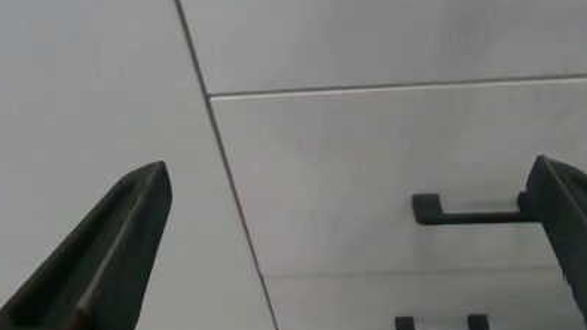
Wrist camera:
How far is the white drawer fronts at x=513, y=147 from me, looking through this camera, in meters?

Roughly 0.329 m.

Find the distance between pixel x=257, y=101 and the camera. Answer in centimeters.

Approximately 30.7 cm.

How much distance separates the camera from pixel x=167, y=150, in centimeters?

Depth: 34.0 cm.

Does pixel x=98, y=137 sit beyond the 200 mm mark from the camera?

yes

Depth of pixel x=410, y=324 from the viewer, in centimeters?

The camera is 52.6 cm from pixel x=410, y=324.

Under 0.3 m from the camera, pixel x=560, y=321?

no

